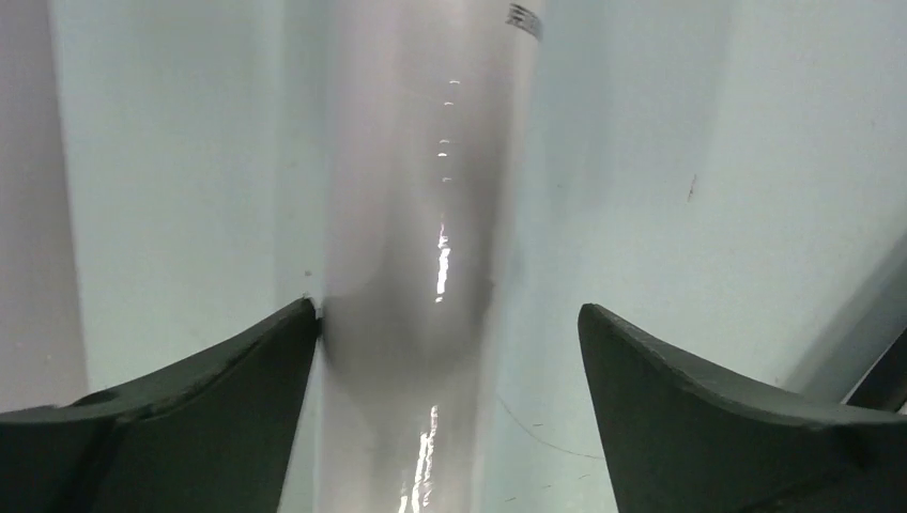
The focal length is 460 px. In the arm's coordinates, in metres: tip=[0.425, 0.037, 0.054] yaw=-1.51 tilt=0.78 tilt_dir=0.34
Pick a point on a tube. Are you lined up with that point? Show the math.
Tube: pixel (432, 59)
Where the gripper would land, going straight down: (449, 312)
Error right in the image ≈ 0.000 m
Error up in the image ≈ 0.075 m
Image right, in the arm's axes = (cos(yaw), sin(yaw)) = (cos(-1.51), sin(-1.51)) = (0.061, -0.998)
Image up, in the arm's axes = (-sin(yaw), cos(yaw)) = (0.998, 0.061)
Move = error right * image right + error up * image up = 0.000 * (0.061, -0.998) + 0.075 * (0.998, 0.061) = (0.075, 0.005) m
Target = tip + move = (0.425, 0.037) + (0.075, 0.005) = (0.500, 0.042) m
Length of the move = sqrt(0.075^2 + 0.005^2) = 0.075 m
Lined up (within 0.02 m)? 0.075 >= 0.02, so no
